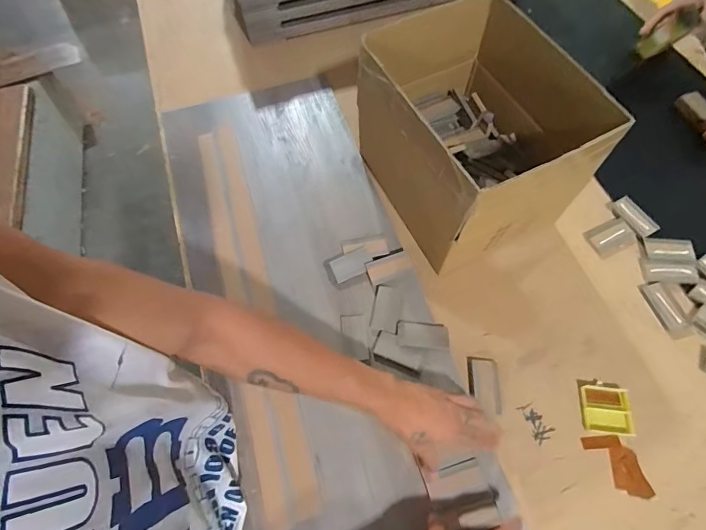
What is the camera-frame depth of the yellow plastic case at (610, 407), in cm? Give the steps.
Edge pixels: (581, 412), (631, 412)
Actual size across the line of sight: about 7.3 cm
Size in the image = 631 - 581 = 50 px
Focal length: about 390 px
Depth = focal length * actual size / size in the image = 390 * 7.3 / 50 = 56.9 cm
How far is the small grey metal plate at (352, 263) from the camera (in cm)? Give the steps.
Edge pixels: (331, 273), (370, 255)
Actual size across the line of sight: about 7.4 cm
Size in the image = sqrt((370 - 331)^2 + (273 - 255)^2) = 43 px
Depth = focal length * actual size / size in the image = 390 * 7.4 / 43 = 67.1 cm
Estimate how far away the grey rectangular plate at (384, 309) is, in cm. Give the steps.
Edge pixels: (385, 285), (376, 334)
Actual size across the line of sight: about 8.3 cm
Size in the image = sqrt((385 - 376)^2 + (334 - 285)^2) = 50 px
Depth = focal length * actual size / size in the image = 390 * 8.3 / 50 = 64.7 cm
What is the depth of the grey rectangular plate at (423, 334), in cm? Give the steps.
Edge pixels: (396, 333), (449, 338)
Actual size across the line of sight: about 8.4 cm
Size in the image = sqrt((449 - 396)^2 + (338 - 333)^2) = 53 px
Depth = focal length * actual size / size in the image = 390 * 8.4 / 53 = 61.8 cm
